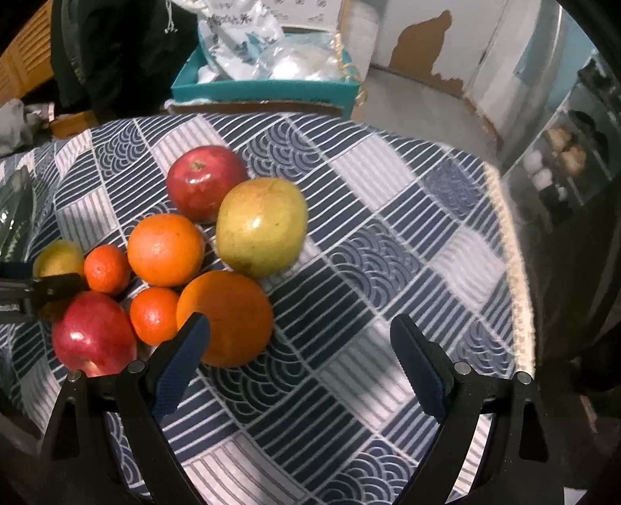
From where the camera is, is the teal box located at 263,90 the more distant one compared to the patterned tablecloth located at 391,231?
[A] Yes [B] No
[A] Yes
Tell me the distance from the viewpoint to the large orange located at 228,316.
[A] 14.0cm [B] 2.9cm [C] 6.4cm [D] 1.3cm
[A] 14.0cm
What's the depth of pixel 342,346 in this frame?
[A] 18.8cm [B] 4.8cm [C] 2.4cm [D] 9.5cm
[A] 18.8cm
Say the depth of pixel 417,292.
[A] 9.0cm [B] 21.0cm [C] 13.8cm [D] 5.9cm
[B] 21.0cm
